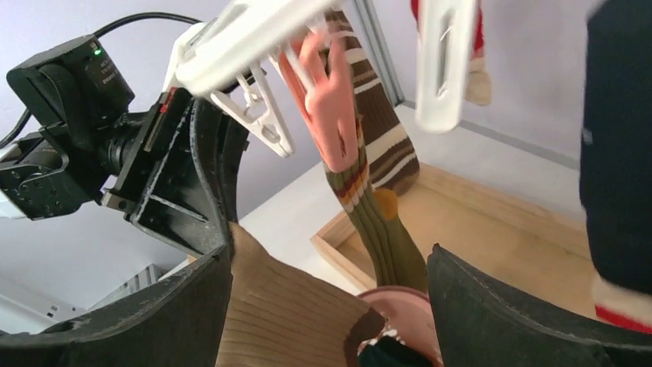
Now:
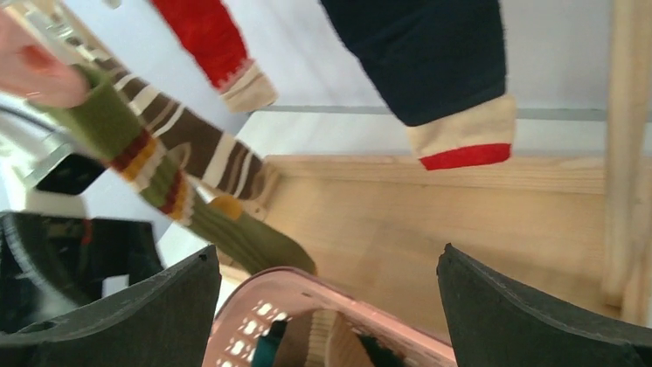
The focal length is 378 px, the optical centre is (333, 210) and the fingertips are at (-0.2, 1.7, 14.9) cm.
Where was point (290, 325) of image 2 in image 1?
[401, 346]
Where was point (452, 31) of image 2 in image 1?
out of view
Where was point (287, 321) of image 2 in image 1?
[396, 339]
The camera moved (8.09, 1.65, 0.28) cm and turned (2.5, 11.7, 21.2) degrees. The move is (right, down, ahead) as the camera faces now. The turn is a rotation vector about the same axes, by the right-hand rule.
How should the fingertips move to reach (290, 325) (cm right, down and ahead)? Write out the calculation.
In image 1: (401, 346)
Lens distortion: small
Without the rotation = (401, 346) rotated by (-2.5, -11.7, -21.2) degrees = (372, 341)
Parallax in x = 372 - 290 = 82 px
Pixels from centre = 372 - 333 = 39 px
Depth = (focal length * move right - pixels from centre * move ahead) / parallax = (378 * 8.09 - 39 * 0.28) / 82 = (3058.02 - 10.92) / 82 = 3047.1 / 82 = 37.2 cm
Right of the camera = (x - centre x) * depth / focal length = (290 - 333) * 37.2 / 378 = -4.2 cm
Down from the camera = (y - centre y) * depth / focal length = (325 - 210) * 37.2 / 378 = 11.3 cm
Offset = (right, down, depth) - fingertips = (-4.2, 11.3, 37.2) - (-0.2, 1.7, 14.9) = (-4.0, 9.6, 22.3) cm
Would the fingertips close on that exact spot? no
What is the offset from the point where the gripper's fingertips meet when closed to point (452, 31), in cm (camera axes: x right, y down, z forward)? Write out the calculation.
In image 1: out of view, so can't triangulate
Estimated depth ~ 19.6 cm
Right of the camera = (x - centre x) * depth / focal length = (452 - 333) * 19.6 / 378 = 6.2 cm
Down from the camera = (y - centre y) * depth / focal length = (31 - 210) * 19.6 / 378 = -9.3 cm
Offset = (right, down, depth) - fingertips = (6.2, -9.3, 19.6) - (-0.2, 1.7, 14.9) = (6.4, -11.0, 4.7) cm
Would the fingertips close on that exact spot? no
